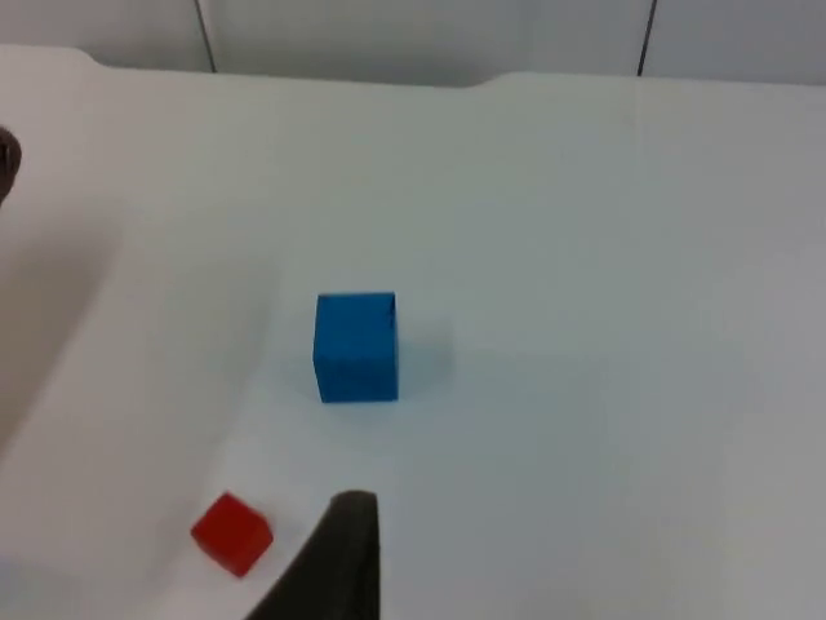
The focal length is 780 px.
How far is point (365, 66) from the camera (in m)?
0.73
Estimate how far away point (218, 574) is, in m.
0.44
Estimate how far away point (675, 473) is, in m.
0.47
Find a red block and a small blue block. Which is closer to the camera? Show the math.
Red block: pixel (234, 535), depth ≈ 42.2 cm
Small blue block: pixel (356, 342), depth ≈ 46.7 cm
Comparison: 42.2 < 46.7
Closer to the camera: red block
